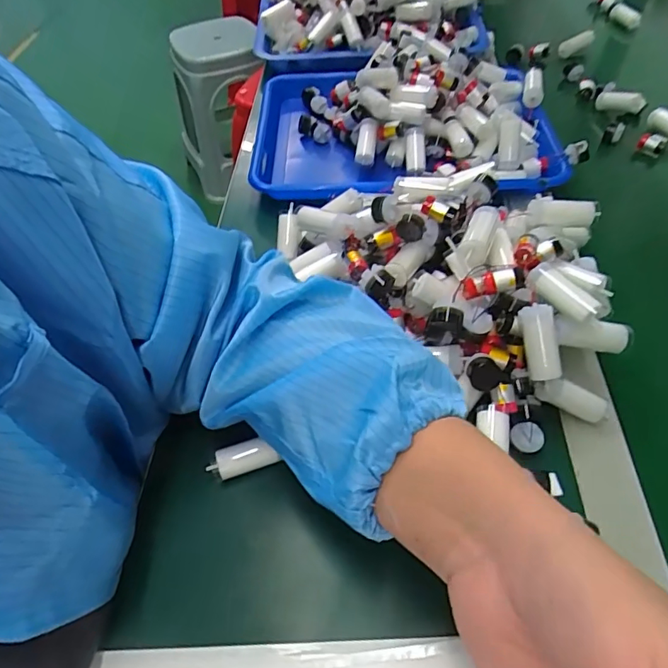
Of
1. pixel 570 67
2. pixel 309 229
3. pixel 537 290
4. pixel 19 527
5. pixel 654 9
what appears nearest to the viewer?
pixel 19 527

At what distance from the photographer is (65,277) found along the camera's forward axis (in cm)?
21.0

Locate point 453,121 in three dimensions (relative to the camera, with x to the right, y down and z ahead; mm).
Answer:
(131, -233, 546)

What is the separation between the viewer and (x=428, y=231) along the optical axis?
38.5 centimetres

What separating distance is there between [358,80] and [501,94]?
0.171 meters

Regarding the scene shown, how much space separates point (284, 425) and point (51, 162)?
0.167m

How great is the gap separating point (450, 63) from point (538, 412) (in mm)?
399

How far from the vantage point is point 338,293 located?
31.5 centimetres

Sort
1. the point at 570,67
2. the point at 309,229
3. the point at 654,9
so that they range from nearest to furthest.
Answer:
1. the point at 309,229
2. the point at 570,67
3. the point at 654,9

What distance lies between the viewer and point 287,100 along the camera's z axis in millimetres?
670

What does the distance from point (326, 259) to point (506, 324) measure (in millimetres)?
152

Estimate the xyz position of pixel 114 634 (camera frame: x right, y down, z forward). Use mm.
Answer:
(-124, 169, 279)

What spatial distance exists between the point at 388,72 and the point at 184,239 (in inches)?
15.19

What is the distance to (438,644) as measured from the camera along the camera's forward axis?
0.271 meters

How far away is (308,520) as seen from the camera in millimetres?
319

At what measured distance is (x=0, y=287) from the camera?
185 millimetres

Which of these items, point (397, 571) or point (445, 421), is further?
point (397, 571)

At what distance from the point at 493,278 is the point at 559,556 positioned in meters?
0.194

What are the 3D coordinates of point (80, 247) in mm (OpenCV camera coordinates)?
(-110, -37, 215)

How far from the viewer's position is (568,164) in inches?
20.57

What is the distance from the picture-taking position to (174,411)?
35.2cm

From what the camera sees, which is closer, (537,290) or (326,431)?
(326,431)
